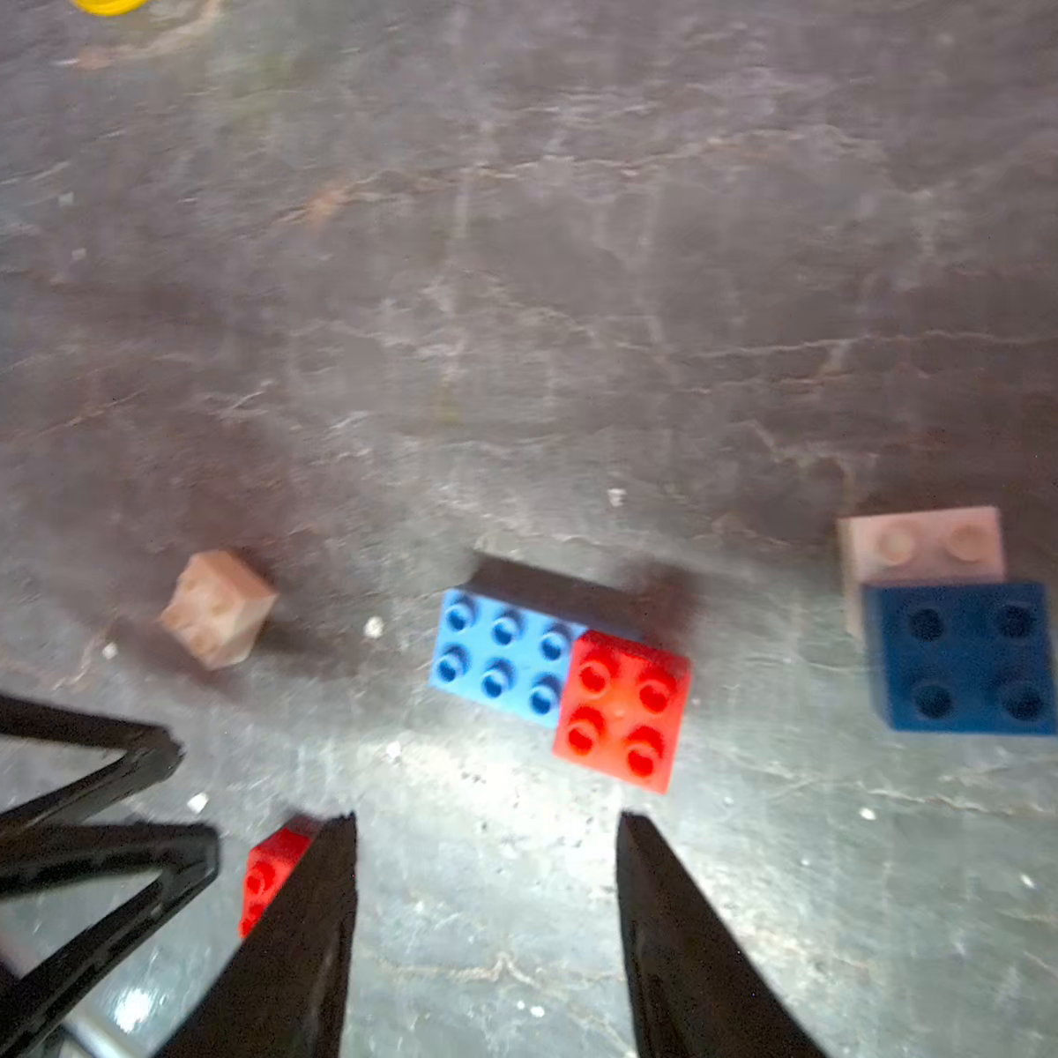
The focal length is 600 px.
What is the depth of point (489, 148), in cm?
21.9
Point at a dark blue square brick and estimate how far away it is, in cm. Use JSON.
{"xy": [959, 641], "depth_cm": 13.5}
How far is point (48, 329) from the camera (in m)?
0.301
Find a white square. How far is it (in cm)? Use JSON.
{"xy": [919, 545], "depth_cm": 15.5}
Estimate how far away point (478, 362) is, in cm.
21.9
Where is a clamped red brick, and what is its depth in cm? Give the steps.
Pixel: (624, 692)
Edges: (606, 773), (641, 644)
Apparent size = √((641 − 606)² + (773 − 644)²) = 134 px
Actual size ≈ 3.4 cm
Depth = focal length × actual size / apparent size = 600 × 3.4 / 134 = 15.2 cm
